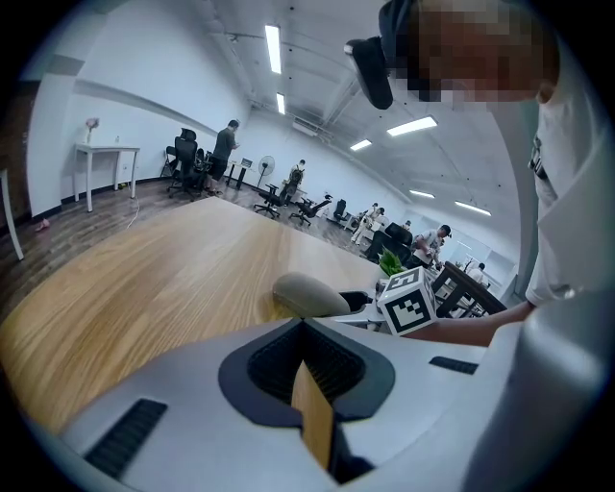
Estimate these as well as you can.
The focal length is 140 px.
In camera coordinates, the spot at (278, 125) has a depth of 4.3m.
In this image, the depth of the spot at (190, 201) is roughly 2.0m.
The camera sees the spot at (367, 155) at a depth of 4.6m.
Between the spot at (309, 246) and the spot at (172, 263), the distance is 0.4m.
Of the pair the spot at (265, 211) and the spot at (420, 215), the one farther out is the spot at (420, 215).
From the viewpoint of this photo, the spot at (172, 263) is 0.2m away.
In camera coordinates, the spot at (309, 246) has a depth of 0.6m.
